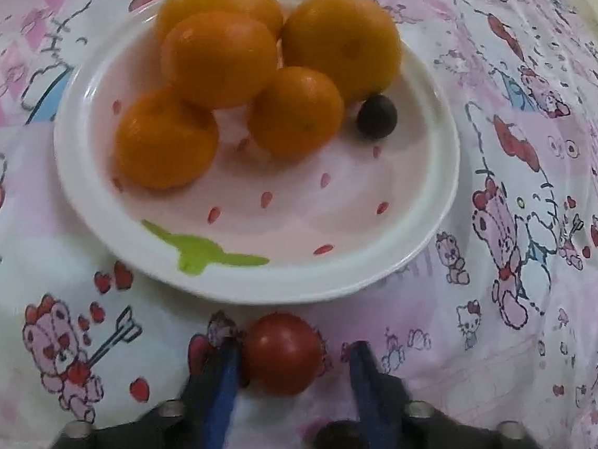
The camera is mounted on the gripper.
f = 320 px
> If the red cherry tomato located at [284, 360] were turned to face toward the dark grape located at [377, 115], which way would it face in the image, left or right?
Right.
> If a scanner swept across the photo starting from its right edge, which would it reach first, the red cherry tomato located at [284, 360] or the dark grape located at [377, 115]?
The dark grape.
